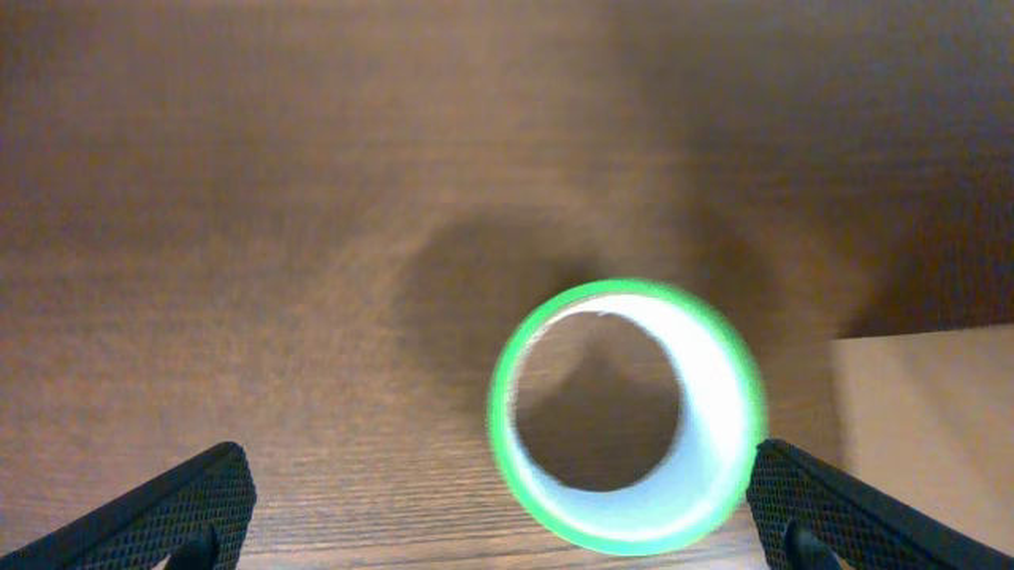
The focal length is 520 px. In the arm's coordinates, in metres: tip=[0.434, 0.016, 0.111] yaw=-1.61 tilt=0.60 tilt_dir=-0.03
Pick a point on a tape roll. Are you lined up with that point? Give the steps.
Tape roll: at (642, 520)
Going straight down, the gripper lands at: (506, 422)
Gap right in the picture ≈ 0.047 m
Gap up in the picture ≈ -0.034 m
Picture right, in the arm's axes = (cos(yaw), sin(yaw)) = (cos(-1.61), sin(-1.61)) = (-0.039, -0.999)
Picture up, in the arm's axes = (-sin(yaw), cos(yaw)) = (0.999, -0.039)
Move = gap right × picture right + gap up × picture up = 0.047 × (-0.039, -0.999) + (-0.034) × (0.999, -0.039) = (-0.036, -0.046) m
Goal = tip + move = (0.434, 0.016) + (-0.036, -0.046) = (0.398, -0.030) m
Length of the move = √((-0.036)² + (-0.046)²) = 0.058 m
Lined up (within 0.02 m)? 0.058 ≥ 0.02, so no
